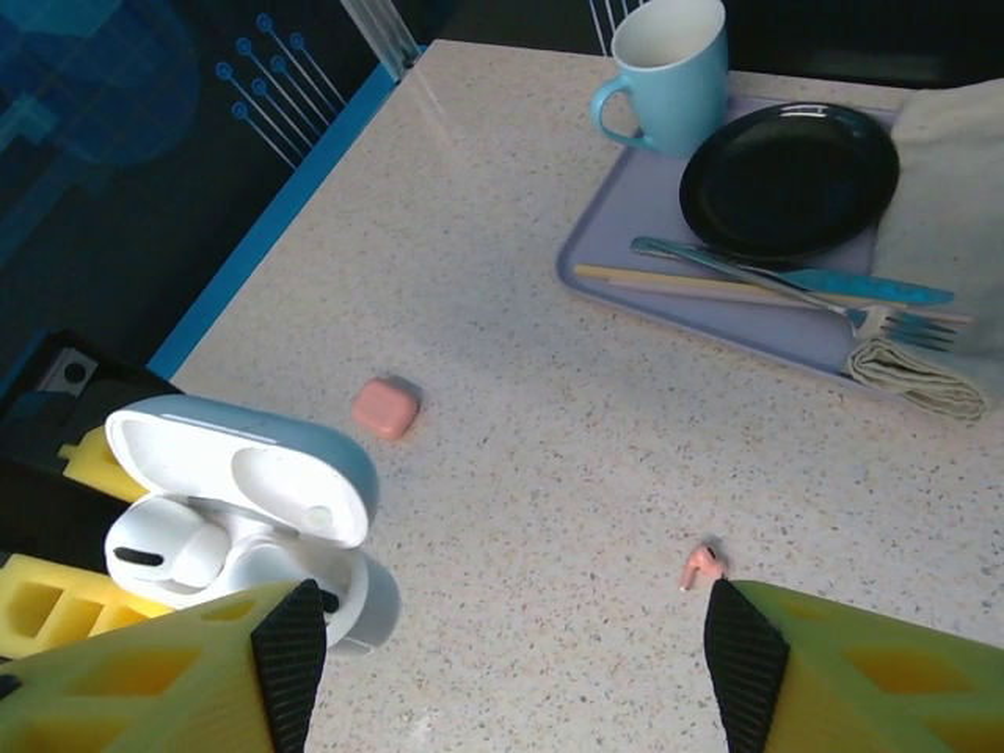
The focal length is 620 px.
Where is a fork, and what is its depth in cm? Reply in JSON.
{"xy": [873, 320], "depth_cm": 37.9}
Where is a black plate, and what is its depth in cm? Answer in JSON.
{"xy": [793, 179], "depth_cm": 46.1}
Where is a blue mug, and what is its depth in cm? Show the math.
Pixel: (670, 47)
Edges: (614, 79), (727, 79)
Size in pixels = 727 - 614 = 113 px
Real size: about 8.6 cm
Depth = focal length * real size / size in pixels = 620 * 8.6 / 113 = 47.2 cm
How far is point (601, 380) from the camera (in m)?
0.469
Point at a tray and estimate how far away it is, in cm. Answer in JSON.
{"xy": [636, 203], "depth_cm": 52.4}
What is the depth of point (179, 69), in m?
0.643
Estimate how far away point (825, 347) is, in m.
0.409
